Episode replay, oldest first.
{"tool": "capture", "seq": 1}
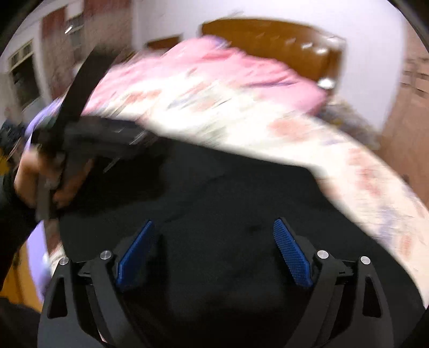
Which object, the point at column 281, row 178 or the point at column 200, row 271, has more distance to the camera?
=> the point at column 281, row 178
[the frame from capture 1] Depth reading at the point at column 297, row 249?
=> 7.6 centimetres
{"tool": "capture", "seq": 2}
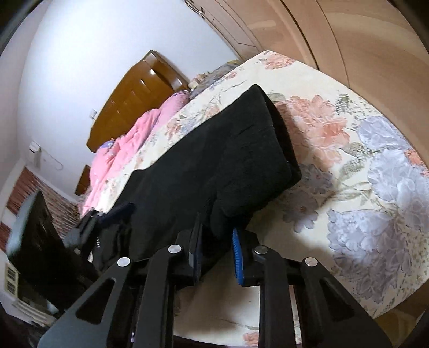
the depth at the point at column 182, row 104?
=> 131.3 centimetres
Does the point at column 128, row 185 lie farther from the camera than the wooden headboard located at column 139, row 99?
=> no
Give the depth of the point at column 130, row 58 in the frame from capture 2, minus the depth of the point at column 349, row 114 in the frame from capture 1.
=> 28.9 centimetres
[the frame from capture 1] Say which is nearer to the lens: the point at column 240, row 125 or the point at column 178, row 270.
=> the point at column 178, row 270
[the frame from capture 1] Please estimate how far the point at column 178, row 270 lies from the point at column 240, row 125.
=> 27.8 centimetres
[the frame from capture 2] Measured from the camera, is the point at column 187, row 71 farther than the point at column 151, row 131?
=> yes
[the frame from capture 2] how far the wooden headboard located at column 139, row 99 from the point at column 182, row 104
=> 68.0 centimetres
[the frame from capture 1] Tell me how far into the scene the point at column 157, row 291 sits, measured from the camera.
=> 10.1 centimetres
